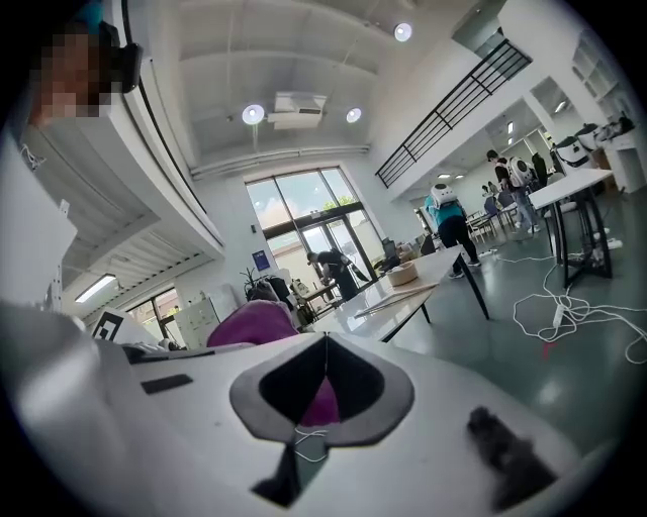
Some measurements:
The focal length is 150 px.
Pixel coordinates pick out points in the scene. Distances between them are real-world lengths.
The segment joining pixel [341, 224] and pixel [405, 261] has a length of 227 cm.
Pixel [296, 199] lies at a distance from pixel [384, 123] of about 429 cm.
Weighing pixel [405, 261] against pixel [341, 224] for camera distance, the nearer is pixel [405, 261].
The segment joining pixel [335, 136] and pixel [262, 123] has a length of 291 cm.
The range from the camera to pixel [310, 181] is 488 cm.
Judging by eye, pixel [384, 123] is 428 cm from the camera.
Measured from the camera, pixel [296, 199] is 450 cm away.
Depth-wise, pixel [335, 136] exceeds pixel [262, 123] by 169 cm.
